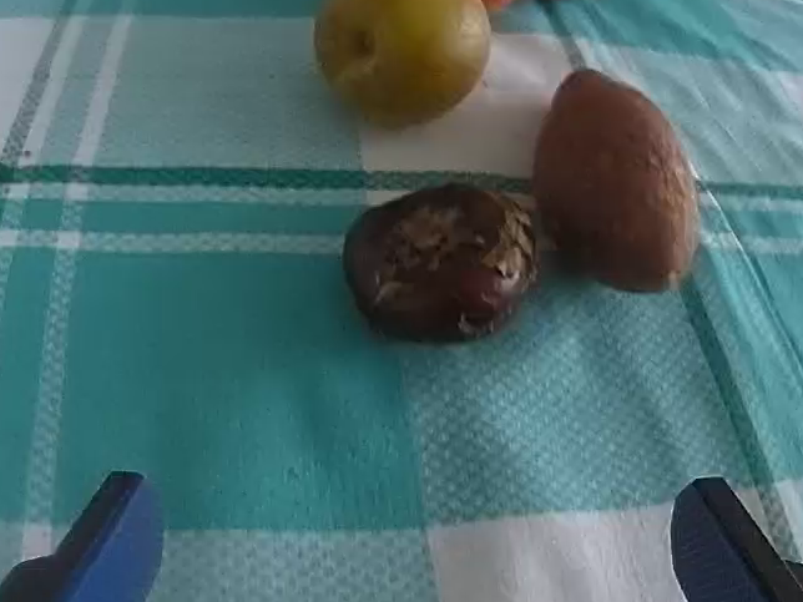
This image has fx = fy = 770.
Taking the top-left corner as the origin, which would have the maximum y pixel coordinate, the smooth yellow-green fruit seen at (x=404, y=35) or the wrinkled dark fruit seen at (x=438, y=266)?
(A) the wrinkled dark fruit (B) the smooth yellow-green fruit
Answer:
A
After mirroring the image left-to-right, which would appear higher, the smooth yellow-green fruit seen at (x=404, y=35) or the wrinkled dark fruit seen at (x=438, y=266)?
(A) the smooth yellow-green fruit (B) the wrinkled dark fruit
Answer:
A
